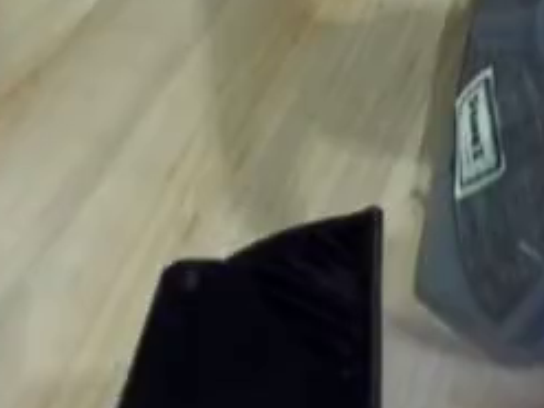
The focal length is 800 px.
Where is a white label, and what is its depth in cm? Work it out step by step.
Location: (474, 131)
Edges: (479, 73), (479, 190)
Size in pixels = 190 - 73 = 117 px
True size ≈ 3.5 cm
Depth = focal length * true size / size in pixels = 800 * 3.5 / 117 = 23.9 cm
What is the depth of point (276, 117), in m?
0.299
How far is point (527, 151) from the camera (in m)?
0.217
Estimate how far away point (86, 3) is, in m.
0.321
